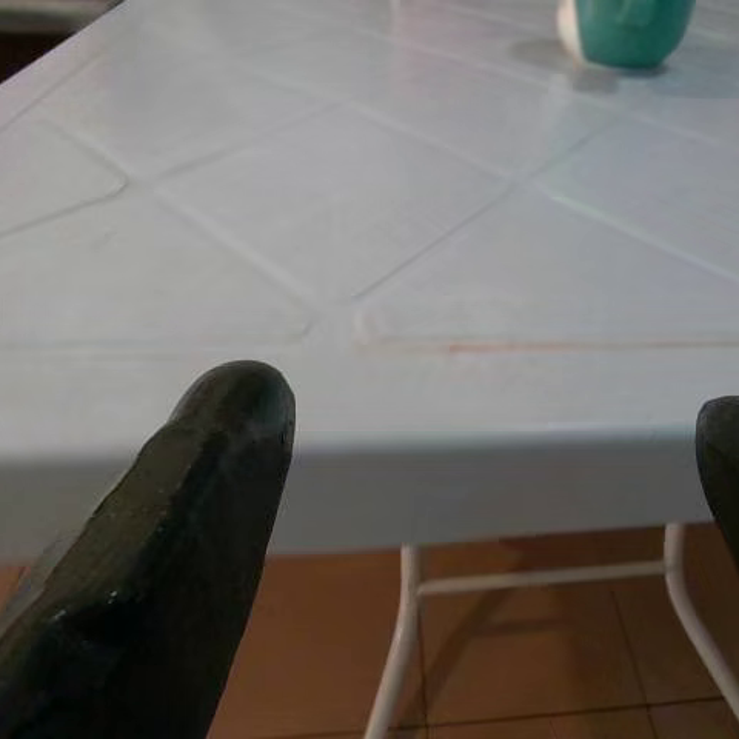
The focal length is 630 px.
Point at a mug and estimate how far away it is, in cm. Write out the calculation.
Pixel: (631, 34)
Edge pixels: (559, 33), (682, 33)
Span in the image = 682 - 559 = 123 px
Actual span ~ 7.3 cm
Depth = focal length * actual span / span in the image = 630 * 7.3 / 123 = 37.4 cm
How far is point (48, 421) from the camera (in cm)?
12.9
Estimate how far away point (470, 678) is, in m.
0.82
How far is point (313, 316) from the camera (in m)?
0.16
